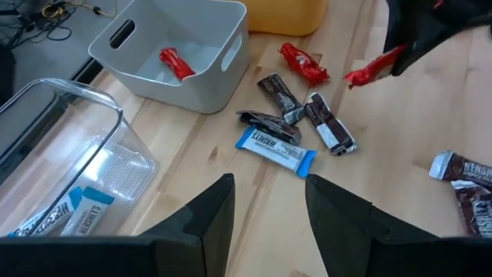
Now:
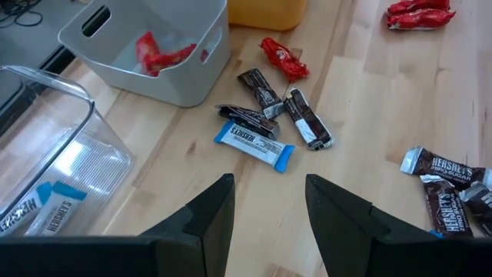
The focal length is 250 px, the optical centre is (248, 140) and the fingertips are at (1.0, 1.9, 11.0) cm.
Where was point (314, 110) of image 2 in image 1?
[335, 115]
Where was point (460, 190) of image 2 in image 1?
out of view
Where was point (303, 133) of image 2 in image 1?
[325, 138]
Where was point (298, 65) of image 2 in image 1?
[318, 69]
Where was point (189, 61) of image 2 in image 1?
[210, 68]
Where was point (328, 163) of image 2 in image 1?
[351, 168]
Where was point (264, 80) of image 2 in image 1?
[284, 85]
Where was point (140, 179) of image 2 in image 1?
[164, 184]
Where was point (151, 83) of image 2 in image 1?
[174, 91]
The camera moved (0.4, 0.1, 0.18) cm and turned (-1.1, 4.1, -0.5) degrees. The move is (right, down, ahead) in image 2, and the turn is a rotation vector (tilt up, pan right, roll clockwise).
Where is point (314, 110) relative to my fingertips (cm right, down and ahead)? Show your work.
In image 1: (335, 115)
Lens distortion: small
With the camera's turn undone = (335, 115) rotated by (1.1, -4.1, 0.5) degrees = (316, 111)
Shift in x = 316 - 314 = 2 px, too small to triangulate
Depth by eye ~ 31.3 cm
Right of the camera = (x - centre x) * depth / focal length = (314 - 248) * 31.3 / 250 = 8.3 cm
Down from the camera = (y - centre y) * depth / focal length = (110 - 140) * 31.3 / 250 = -3.8 cm
From the fingertips = (right, down, depth) - fingertips = (8.3, -3.8, 31.3) - (1.0, 1.9, 11.0) = (7.3, -5.7, 20.3) cm
Would closing now pinch that exact spot? no
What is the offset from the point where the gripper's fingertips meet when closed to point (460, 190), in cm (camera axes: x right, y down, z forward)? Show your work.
In image 1: out of view, so can't triangulate
Depth by eye ~ 24.1 cm
Right of the camera ~ 20.8 cm
Down from the camera ~ 4.9 cm
From the fingertips = (right, down, depth) - fingertips = (20.8, 4.9, 24.1) - (1.0, 1.9, 11.0) = (19.8, 3.0, 13.1) cm
Would closing now pinch that exact spot? no
